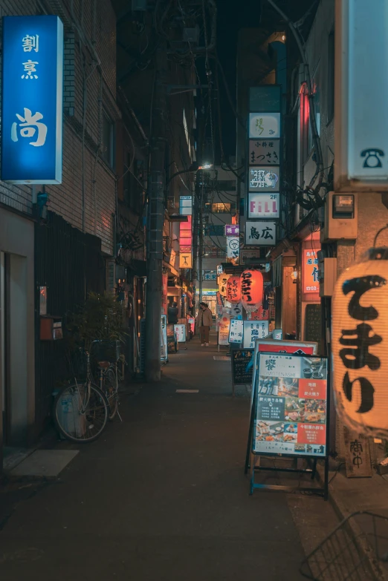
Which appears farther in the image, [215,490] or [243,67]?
[243,67]

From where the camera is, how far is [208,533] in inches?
225

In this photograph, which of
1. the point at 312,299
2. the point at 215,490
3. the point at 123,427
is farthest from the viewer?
the point at 312,299

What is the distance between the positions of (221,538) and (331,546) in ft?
3.41

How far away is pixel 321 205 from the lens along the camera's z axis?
9570mm

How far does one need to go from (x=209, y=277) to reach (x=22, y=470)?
54619 millimetres

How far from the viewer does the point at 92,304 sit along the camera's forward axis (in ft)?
34.1

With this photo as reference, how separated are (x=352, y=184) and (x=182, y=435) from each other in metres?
5.96

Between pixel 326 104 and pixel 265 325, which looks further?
pixel 265 325

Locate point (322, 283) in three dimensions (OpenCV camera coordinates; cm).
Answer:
(182, -10, 812)

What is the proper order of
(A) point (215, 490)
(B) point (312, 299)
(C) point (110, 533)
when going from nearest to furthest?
(C) point (110, 533), (A) point (215, 490), (B) point (312, 299)

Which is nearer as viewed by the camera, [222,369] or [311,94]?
[311,94]

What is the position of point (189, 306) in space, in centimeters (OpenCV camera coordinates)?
(-40, 160, 5616)

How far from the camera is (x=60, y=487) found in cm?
716

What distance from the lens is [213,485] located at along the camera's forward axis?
7324 mm

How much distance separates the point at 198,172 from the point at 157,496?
40.6 metres

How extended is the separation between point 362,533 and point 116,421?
671 centimetres

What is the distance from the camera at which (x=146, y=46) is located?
17.4m

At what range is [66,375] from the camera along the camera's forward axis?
10633mm

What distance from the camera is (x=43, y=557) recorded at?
5.10 m

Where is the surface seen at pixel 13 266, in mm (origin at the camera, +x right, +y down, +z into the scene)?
(-2690, -354, 8555)

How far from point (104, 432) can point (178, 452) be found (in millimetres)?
1860

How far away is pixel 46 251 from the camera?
9453 mm
